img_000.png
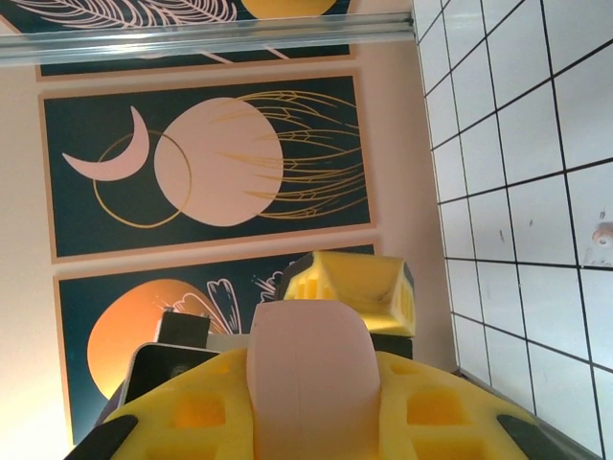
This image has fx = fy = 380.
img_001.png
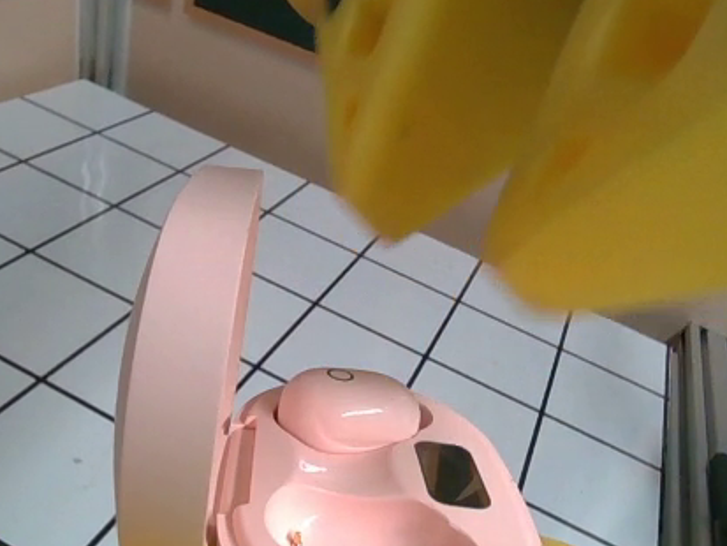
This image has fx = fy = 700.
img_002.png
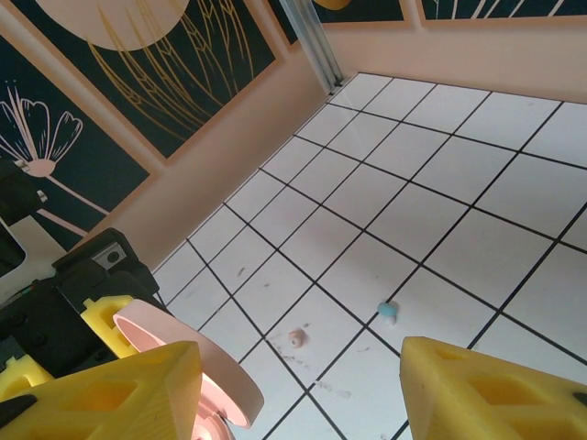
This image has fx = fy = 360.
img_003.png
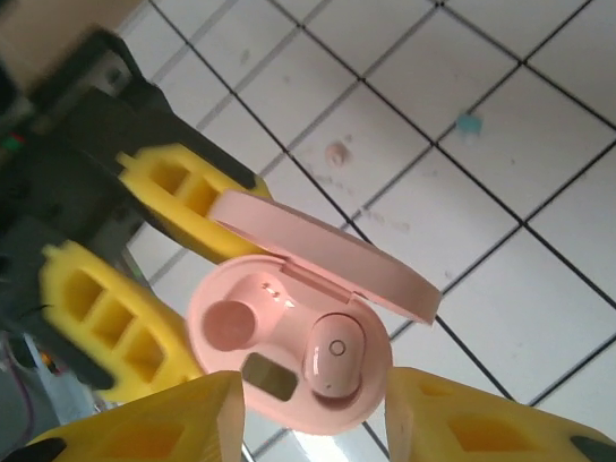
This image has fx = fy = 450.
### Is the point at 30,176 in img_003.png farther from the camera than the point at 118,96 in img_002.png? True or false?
False

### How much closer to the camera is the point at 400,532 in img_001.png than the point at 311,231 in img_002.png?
47.6 cm

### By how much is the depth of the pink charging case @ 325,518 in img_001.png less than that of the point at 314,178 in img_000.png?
68.3 cm

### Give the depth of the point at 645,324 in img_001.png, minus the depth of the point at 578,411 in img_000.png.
33.8 cm

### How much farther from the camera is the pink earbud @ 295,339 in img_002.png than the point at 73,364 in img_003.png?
33.9 cm

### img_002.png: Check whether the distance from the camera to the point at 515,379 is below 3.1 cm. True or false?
False

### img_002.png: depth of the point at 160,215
73.7 cm

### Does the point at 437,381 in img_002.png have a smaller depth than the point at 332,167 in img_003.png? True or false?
True

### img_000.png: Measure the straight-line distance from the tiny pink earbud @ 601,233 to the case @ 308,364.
40.3 cm

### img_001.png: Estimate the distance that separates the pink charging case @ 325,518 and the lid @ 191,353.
2.8 cm

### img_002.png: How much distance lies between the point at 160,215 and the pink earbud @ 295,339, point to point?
42.4 cm

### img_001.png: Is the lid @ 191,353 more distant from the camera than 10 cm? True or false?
False

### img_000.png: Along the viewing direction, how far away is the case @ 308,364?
6.8 cm

